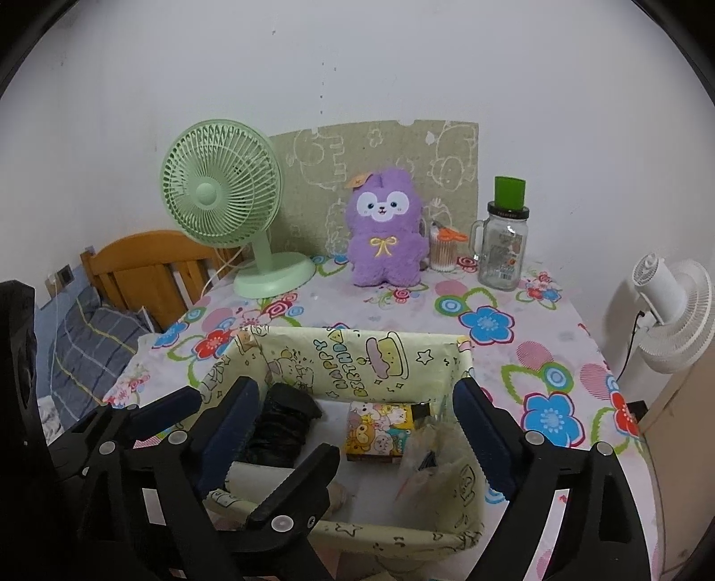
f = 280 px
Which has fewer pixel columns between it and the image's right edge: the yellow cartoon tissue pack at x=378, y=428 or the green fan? the yellow cartoon tissue pack
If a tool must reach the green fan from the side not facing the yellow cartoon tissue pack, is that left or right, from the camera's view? left
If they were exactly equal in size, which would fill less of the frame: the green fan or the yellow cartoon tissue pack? the green fan
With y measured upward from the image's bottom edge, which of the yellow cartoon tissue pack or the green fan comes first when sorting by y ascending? the yellow cartoon tissue pack
